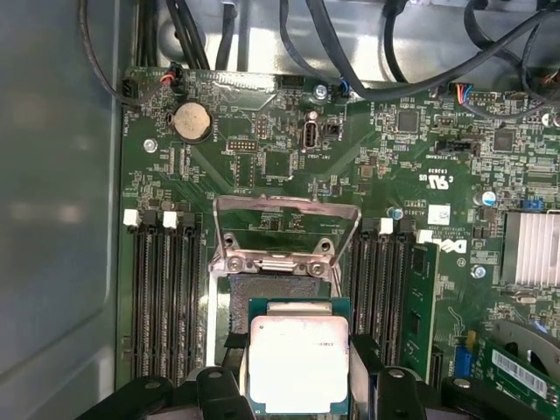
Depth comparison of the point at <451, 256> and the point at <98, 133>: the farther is the point at <451, 256>.
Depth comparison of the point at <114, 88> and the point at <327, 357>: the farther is the point at <114, 88>.
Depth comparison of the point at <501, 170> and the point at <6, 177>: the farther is the point at <501, 170>.
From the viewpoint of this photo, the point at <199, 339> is 20.3 cm away.
